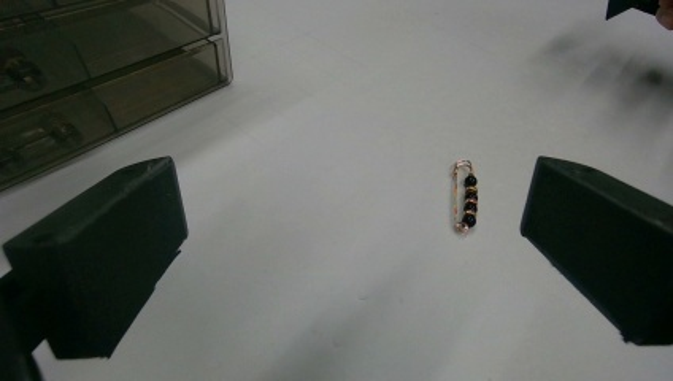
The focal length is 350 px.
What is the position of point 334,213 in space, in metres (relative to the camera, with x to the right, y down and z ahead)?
(-0.002, 0.012, 0.186)

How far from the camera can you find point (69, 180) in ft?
0.574

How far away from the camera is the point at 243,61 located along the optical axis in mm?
259

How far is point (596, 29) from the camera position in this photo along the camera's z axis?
0.400 m

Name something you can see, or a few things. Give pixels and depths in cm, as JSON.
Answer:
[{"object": "smoky translucent plastic drawer box", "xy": [96, 78], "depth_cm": 16.9}, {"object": "beaded safety pin", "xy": [464, 196], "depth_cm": 20.7}]

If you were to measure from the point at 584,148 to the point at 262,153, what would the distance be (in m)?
0.234

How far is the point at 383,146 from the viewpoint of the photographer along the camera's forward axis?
224 mm

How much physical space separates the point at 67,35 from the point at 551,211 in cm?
19.6

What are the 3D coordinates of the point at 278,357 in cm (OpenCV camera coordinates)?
(-2.4, 6.7, 13.8)

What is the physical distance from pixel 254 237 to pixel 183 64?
11.4 centimetres

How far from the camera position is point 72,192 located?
0.171 meters

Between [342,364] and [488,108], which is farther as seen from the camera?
[488,108]

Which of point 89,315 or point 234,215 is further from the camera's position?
point 234,215

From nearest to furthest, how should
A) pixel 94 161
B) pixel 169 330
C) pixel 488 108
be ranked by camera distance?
pixel 169 330 < pixel 94 161 < pixel 488 108

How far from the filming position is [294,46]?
0.920 feet

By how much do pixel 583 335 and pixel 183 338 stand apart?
0.182 m

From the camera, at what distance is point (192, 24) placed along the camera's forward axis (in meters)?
0.193

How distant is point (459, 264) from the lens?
0.178 metres
